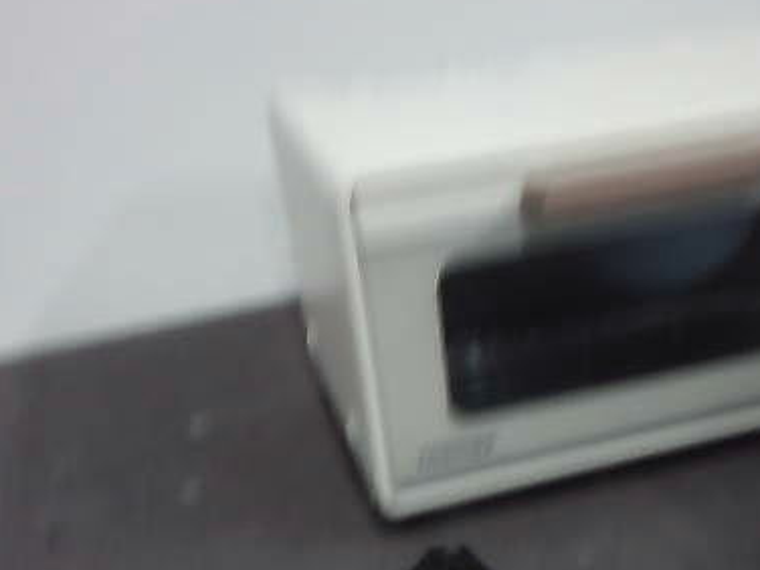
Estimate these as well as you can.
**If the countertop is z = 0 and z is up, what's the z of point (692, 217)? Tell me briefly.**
Its height is 16.3 cm.

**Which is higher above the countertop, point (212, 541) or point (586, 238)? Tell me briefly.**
It's point (586, 238).

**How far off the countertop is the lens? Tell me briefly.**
It's 31.3 cm up.

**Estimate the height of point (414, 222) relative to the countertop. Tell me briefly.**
Its height is 18.5 cm.

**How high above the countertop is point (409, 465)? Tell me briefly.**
Its height is 5.8 cm.

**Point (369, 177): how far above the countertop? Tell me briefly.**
It's 20.7 cm up.

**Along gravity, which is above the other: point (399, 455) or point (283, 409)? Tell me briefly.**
Point (399, 455) is higher.

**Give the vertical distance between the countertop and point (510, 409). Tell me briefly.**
It's 7.8 cm up.

